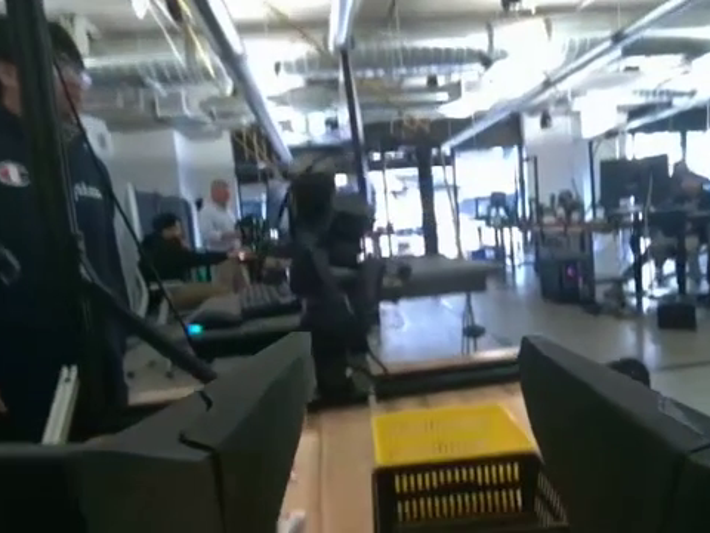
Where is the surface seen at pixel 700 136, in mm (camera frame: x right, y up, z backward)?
(3252, 1219, -4343)

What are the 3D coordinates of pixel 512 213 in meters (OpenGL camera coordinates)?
(1.486, 0.494, -4.471)

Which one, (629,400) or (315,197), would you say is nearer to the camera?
(629,400)

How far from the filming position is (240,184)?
4478 mm

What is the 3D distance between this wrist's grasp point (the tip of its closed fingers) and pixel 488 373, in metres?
0.70

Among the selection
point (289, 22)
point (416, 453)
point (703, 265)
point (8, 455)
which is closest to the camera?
point (8, 455)

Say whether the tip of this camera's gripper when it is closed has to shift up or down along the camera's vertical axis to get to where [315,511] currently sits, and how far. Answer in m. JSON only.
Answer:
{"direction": "down", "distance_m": 0.220}

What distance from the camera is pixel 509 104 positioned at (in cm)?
450.6

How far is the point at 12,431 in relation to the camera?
0.73 meters

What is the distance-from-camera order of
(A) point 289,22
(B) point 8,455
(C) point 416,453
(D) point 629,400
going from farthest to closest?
(A) point 289,22, (C) point 416,453, (D) point 629,400, (B) point 8,455

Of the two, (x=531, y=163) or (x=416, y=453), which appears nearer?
(x=416, y=453)

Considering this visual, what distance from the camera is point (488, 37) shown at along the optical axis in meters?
3.99

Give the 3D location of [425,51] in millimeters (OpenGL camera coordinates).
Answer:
(605, 1842, -4098)

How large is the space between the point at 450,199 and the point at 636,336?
196.5 cm

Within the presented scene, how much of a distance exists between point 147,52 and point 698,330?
186.18 inches

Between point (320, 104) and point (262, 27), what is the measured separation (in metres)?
0.93

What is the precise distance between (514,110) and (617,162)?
41.83 inches

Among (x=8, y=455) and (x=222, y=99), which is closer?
(x=8, y=455)

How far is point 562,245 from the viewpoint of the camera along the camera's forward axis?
4388 millimetres

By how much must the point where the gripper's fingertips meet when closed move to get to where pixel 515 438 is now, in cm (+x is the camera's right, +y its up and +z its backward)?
(15.2, -16.1, -38.6)

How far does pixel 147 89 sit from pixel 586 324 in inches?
166.27

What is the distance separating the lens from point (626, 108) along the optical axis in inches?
175.04

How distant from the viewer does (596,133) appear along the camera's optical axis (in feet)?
14.78

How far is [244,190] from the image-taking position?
14.696 ft

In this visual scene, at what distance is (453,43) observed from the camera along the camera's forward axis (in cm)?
405.0

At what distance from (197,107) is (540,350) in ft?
15.70

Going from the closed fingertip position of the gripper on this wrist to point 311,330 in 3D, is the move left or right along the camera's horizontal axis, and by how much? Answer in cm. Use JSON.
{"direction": "left", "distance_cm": 8.1}
